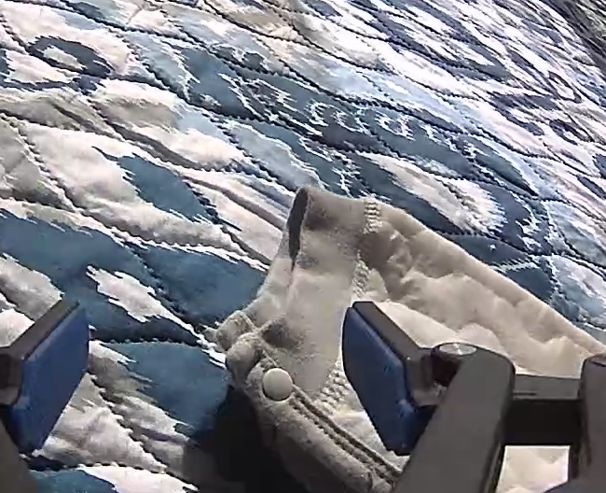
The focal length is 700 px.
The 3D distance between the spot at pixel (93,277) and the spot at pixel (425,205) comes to 175 millimetres.
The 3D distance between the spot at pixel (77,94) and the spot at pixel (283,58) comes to 136 millimetres.
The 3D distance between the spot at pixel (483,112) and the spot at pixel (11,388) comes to 391 millimetres.
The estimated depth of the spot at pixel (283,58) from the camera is 369 millimetres.
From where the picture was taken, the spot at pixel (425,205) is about 331 millimetres away.
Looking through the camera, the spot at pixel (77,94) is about 269 millimetres away.
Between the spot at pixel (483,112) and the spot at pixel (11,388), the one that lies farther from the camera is the spot at pixel (483,112).
